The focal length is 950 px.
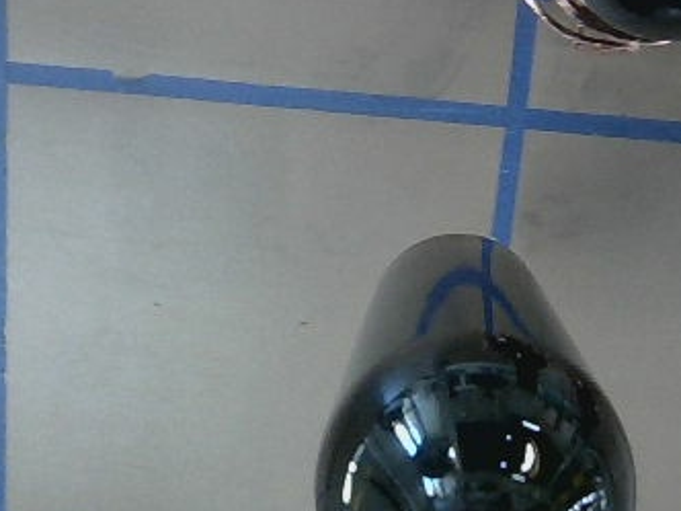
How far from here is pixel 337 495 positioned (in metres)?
0.20

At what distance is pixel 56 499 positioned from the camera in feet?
1.66

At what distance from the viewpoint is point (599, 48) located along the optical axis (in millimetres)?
413

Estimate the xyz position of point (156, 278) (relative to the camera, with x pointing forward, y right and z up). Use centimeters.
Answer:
(47.9, -9.0, -1.1)

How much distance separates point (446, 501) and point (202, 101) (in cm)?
31.8

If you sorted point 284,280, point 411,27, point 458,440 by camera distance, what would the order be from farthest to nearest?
1. point 284,280
2. point 411,27
3. point 458,440

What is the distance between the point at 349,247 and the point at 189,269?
0.08m

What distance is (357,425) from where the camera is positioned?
19.9 cm

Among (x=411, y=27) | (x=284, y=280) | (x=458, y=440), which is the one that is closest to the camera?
(x=458, y=440)

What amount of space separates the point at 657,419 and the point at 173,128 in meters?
0.28

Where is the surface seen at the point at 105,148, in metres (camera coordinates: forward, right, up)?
(0.468, -0.111, 0.051)

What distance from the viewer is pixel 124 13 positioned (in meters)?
0.46

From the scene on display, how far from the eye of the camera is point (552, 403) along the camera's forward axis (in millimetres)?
193

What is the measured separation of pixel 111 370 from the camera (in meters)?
0.49

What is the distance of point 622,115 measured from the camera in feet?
1.45

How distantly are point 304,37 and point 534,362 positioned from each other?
284 mm

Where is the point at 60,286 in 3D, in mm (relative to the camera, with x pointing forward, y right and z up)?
(484, -138, -16)

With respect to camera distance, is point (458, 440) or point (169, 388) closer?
point (458, 440)

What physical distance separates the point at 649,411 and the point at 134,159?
0.28 metres

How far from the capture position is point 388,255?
0.47 meters

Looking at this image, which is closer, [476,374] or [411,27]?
[476,374]

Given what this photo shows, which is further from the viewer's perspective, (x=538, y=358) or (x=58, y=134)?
(x=58, y=134)

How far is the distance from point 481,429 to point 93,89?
0.33 metres
